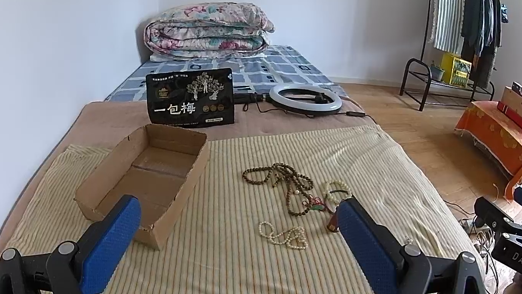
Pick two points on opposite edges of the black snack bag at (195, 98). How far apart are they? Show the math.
True size ~ 23.2 cm
Edges: (147, 102), (233, 96)
Size in the image = sqrt((233 - 147)**2 + (102 - 96)**2) = 86 px
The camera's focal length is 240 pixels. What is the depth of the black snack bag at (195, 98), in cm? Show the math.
Distance = focal length * true size / size in the image = 240 * 23.2 / 86 = 64.7 cm
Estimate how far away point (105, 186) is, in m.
0.399
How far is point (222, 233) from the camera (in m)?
0.353
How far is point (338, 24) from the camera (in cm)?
169.6
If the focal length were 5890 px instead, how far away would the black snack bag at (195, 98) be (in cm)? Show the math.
Distance = focal length * true size / size in the image = 5890 * 23.2 / 86 = 1588.9 cm
